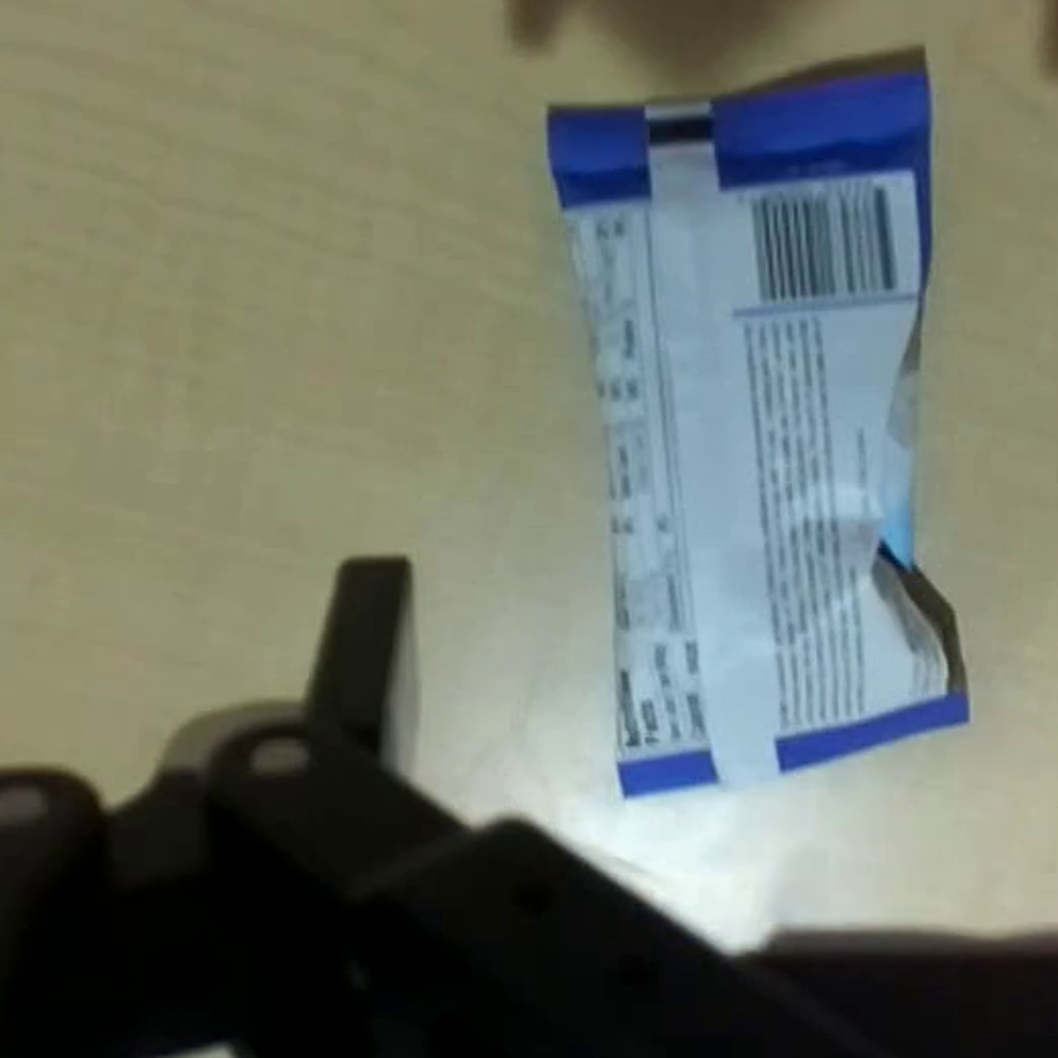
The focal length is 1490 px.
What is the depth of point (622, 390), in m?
0.286
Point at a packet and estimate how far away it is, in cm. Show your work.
Location: (748, 200)
Opposite edges: (736, 96), (810, 764)
Size in pixels = sqrt((810 - 736)^2 + (764 - 96)^2) = 672 px
Physical size ≈ 13.4 cm
Distance = focal length * physical size / size in pixels = 1490 * 13.4 / 672 = 29.7 cm
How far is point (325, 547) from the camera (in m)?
0.311
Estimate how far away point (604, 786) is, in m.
0.315
